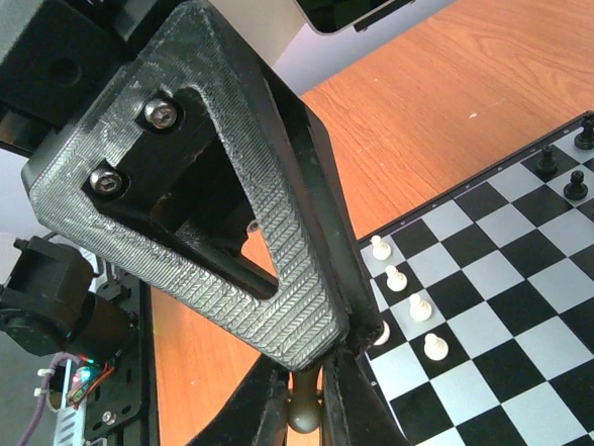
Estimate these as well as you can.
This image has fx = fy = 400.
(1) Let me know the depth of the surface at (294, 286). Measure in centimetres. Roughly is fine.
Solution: approx. 8 cm
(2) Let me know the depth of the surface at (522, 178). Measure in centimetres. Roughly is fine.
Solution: approx. 33 cm
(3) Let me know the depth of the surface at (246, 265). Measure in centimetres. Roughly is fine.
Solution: approx. 12 cm
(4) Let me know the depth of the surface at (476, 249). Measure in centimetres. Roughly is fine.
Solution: approx. 31 cm
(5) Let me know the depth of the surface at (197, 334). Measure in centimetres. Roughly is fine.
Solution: approx. 40 cm
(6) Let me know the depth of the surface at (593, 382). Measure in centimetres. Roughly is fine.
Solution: approx. 23 cm
